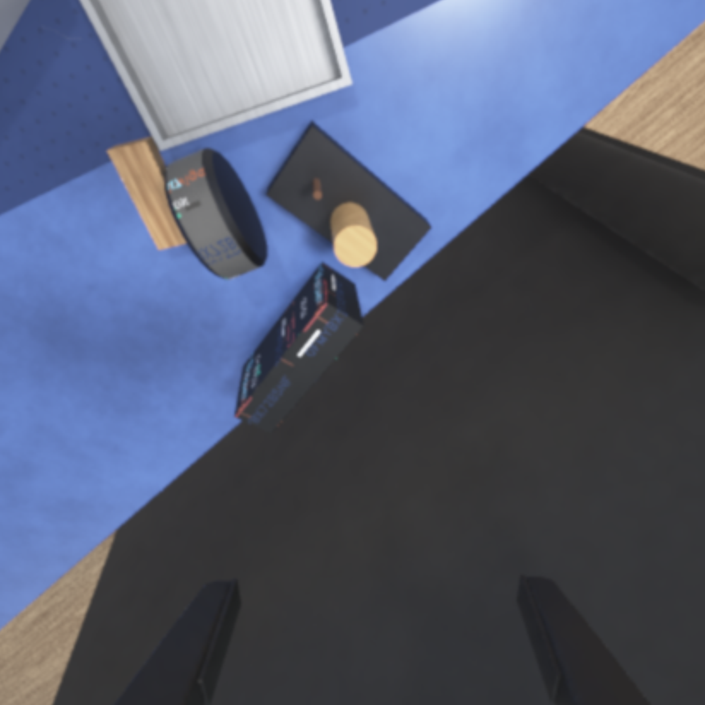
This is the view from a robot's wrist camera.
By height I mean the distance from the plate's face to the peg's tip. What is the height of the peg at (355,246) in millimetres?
About 52 millimeters
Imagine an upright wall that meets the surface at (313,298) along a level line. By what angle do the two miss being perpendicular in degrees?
About 90°
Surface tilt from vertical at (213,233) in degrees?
About 87°
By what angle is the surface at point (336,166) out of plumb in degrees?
About 90°
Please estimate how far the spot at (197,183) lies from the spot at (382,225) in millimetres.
About 142 millimeters
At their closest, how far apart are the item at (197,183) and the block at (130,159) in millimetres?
About 13 millimeters
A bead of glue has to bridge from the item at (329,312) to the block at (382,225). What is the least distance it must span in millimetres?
About 23 millimeters
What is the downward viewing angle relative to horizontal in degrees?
About 56°
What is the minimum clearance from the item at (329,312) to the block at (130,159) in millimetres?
About 95 millimeters
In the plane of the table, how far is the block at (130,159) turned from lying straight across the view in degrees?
About 77°
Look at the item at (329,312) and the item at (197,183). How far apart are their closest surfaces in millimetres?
About 46 millimeters
